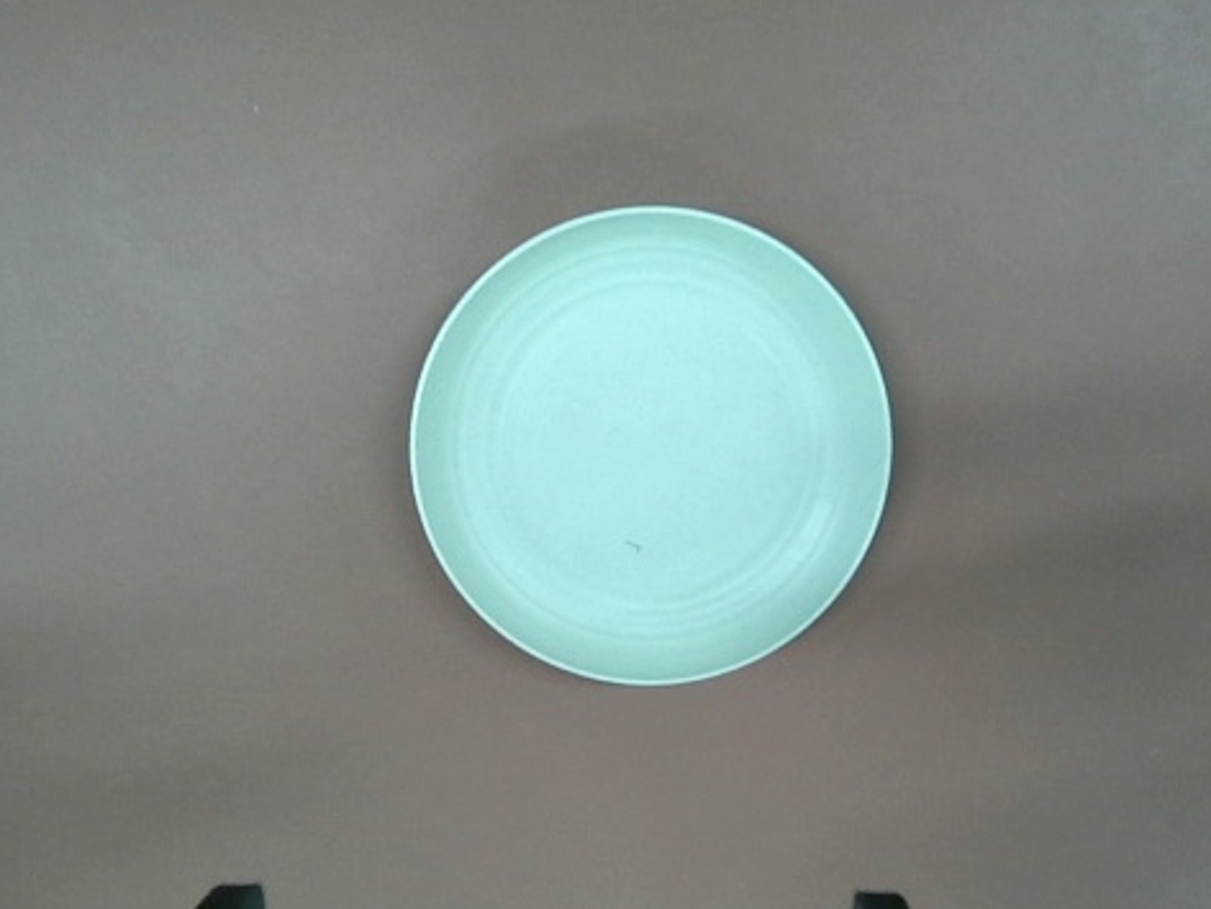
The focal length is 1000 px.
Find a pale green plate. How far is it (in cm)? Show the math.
Location: (655, 419)
Edge pixels: (411, 446), (889, 446)
Span in the image = 889 − 411 = 478 px
Physical span ≈ 22.3 cm
Distance from the camera = focal length × physical span / span in the image = 1000 × 22.3 / 478 = 46.7 cm
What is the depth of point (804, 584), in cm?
48.9
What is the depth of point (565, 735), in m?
0.522
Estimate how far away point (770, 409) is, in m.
0.480
